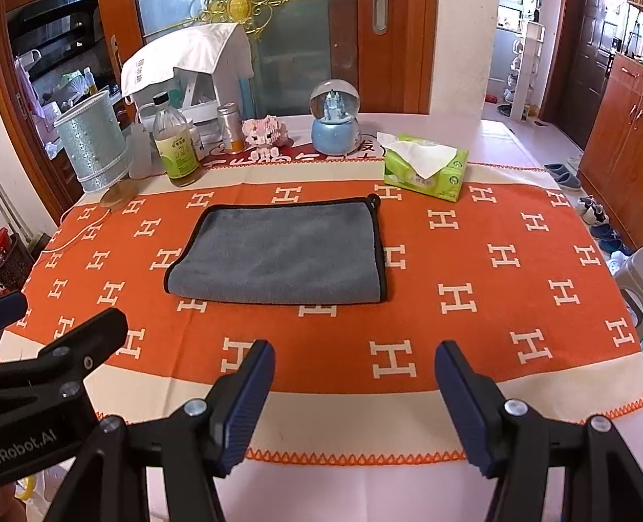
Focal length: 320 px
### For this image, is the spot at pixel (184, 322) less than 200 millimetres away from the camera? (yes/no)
No.

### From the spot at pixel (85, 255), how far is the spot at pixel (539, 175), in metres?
0.955 metres.

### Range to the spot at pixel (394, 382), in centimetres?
30.9 centimetres.

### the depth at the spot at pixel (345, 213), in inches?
18.6 inches.

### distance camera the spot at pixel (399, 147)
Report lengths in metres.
0.477 metres.

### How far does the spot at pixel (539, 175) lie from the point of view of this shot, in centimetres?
53.2 centimetres.

